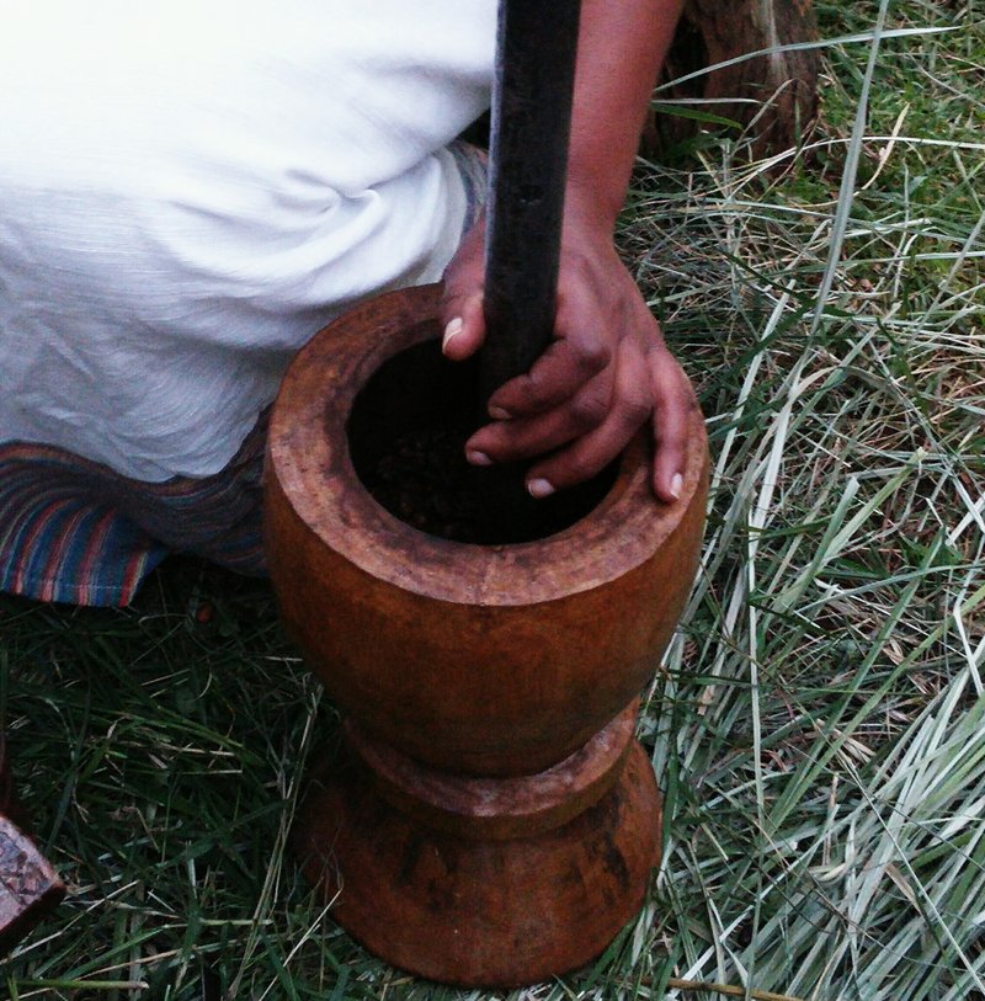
Question: Could you tell me whether the mortar rim would fit into a gap 3 in wide? Yes or no?
Answer: No.

Question: Tell me the actual length of the wooden mortar. Use a full sentence.
Answer: The span of the wooden mortar along its longest direction is 11.0 in.

Question: Tell me how long the mortar base is, end to end. Tell me briefly.
Answer: The length of the mortar base is about 6.2 in.

Question: Estimate depth: the mortar rim. Use a full sentence.
Answer: The camera sees the mortar rim at a depth of 29.9 in.

Question: distance camera the wooden mortar
Tell me briefly.
Answer: The depth of the wooden mortar is 29.8 in.

Question: Now find how far the mortar base seen at (480, 879) is from the wooden mortar seen at (468, 680). Use a full sentence.
Answer: The straight-line distance between the wooden mortar seen at (468, 680) and the mortar base seen at (480, 879) is 7.3 in.

